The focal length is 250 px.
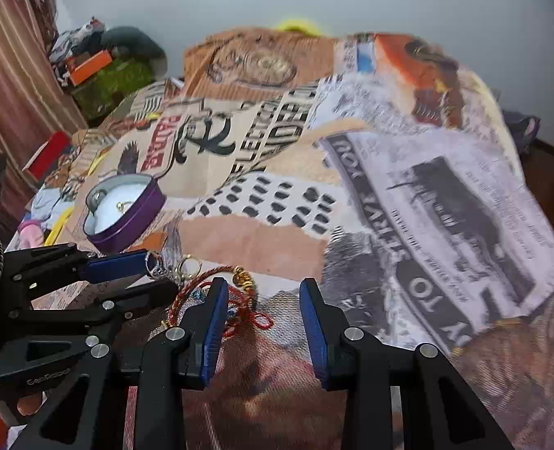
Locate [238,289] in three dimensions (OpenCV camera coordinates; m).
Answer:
(-0.023, 0.041, 0.153)

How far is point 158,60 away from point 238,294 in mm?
1894

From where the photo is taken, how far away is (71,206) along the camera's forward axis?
1.906 ft

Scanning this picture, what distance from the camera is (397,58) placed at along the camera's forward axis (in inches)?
19.53

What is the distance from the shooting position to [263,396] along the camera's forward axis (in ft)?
0.34

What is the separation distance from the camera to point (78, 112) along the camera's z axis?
1.26 m

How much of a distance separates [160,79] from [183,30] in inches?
18.49

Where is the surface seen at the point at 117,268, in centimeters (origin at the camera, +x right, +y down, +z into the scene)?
(-11.3, 3.1, 15.3)

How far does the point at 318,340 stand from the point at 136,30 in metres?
1.81

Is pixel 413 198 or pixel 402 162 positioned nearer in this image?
pixel 413 198

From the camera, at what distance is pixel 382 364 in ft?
0.20

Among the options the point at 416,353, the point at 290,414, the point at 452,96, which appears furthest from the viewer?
the point at 452,96

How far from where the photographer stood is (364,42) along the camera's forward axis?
0.57 metres

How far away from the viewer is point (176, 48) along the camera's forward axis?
1288 millimetres

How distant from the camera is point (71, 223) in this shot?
0.27 metres

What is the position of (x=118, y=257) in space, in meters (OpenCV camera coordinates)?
(-0.112, 0.023, 0.153)

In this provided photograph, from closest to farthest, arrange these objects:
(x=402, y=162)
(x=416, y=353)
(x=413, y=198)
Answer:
(x=416, y=353), (x=413, y=198), (x=402, y=162)

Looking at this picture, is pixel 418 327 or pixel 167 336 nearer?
pixel 167 336

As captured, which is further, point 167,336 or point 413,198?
point 413,198

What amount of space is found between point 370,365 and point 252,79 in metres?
0.59

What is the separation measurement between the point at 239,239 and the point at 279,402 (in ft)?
0.37

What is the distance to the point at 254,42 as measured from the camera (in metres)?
0.54

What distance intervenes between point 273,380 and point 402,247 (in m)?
0.13
